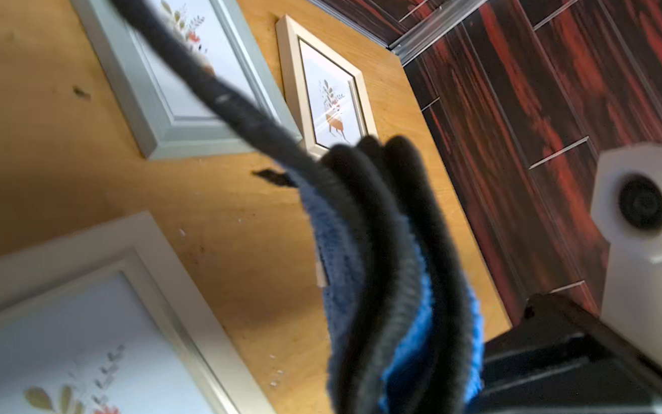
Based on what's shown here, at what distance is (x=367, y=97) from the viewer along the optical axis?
21.49 inches

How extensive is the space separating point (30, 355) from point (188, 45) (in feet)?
0.817

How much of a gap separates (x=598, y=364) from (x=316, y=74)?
1.425 ft

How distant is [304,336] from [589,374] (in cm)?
23.0

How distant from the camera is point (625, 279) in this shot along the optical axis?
4.51 inches

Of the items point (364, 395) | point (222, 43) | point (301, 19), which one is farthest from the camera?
point (301, 19)

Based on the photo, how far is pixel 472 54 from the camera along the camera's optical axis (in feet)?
2.201

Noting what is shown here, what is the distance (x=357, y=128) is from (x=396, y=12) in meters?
0.313

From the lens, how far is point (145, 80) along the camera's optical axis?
0.275m

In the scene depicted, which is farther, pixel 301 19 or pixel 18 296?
pixel 301 19

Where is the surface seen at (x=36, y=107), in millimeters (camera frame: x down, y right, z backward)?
(-57, -173, -237)

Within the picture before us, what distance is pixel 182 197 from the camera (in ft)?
0.908

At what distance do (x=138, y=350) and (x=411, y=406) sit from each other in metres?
0.204

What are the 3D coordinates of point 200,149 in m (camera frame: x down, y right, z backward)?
(-0.044, -0.102, -0.296)

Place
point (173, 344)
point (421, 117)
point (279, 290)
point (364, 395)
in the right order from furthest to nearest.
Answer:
point (421, 117)
point (279, 290)
point (173, 344)
point (364, 395)

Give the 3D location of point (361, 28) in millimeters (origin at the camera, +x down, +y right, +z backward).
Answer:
(-330, 65, -659)

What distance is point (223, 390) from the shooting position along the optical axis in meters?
0.230

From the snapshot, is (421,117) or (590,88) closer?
(590,88)

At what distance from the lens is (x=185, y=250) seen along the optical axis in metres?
0.263

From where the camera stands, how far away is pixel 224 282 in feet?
0.896

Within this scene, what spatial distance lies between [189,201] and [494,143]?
0.596 meters

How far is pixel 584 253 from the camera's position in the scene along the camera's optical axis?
0.567 metres
